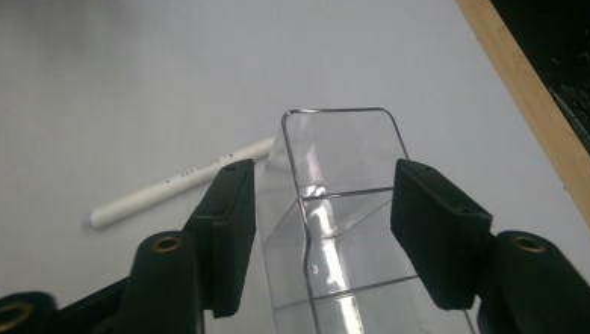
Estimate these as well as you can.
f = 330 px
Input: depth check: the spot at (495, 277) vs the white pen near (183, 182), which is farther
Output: The white pen near (183, 182).
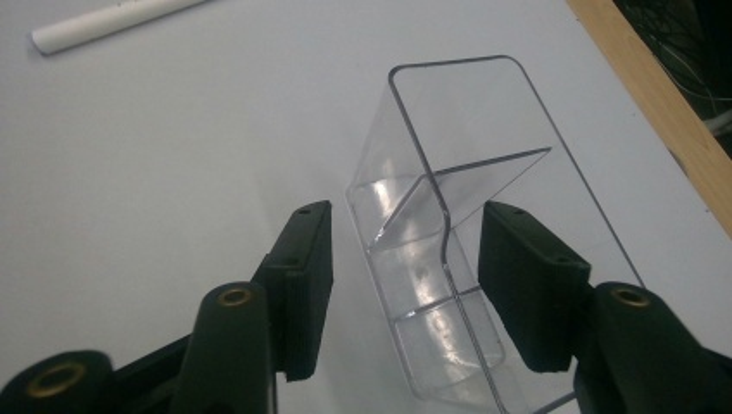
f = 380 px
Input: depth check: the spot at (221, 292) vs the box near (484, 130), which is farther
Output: The box near (484, 130).
